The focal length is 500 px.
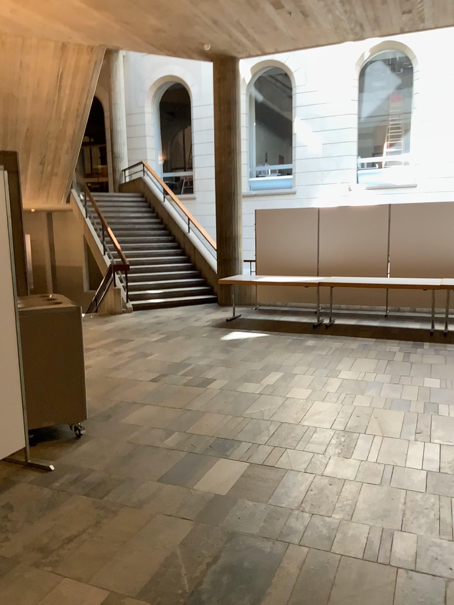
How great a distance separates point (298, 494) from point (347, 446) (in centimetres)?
76

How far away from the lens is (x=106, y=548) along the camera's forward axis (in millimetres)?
2469

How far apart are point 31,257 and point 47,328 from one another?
1620mm

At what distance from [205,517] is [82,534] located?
0.64 metres

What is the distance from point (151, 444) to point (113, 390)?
1373 millimetres

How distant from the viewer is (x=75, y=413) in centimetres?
389

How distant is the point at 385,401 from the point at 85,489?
2.62 meters

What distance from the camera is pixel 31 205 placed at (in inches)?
193

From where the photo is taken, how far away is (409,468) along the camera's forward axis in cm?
321

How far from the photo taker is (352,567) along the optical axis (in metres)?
2.29

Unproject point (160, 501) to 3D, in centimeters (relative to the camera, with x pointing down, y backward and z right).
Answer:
(118, -289, -37)

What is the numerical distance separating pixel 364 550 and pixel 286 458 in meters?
1.03

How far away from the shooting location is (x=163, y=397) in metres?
4.69

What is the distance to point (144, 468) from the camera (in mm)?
3303

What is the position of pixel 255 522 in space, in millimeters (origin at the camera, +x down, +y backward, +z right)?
(1194, -2656, 155)

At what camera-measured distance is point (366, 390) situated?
4.68 metres

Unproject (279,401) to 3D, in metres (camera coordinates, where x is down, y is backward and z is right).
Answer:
(0.94, -4.48, 0.47)

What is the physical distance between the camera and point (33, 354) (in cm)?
351
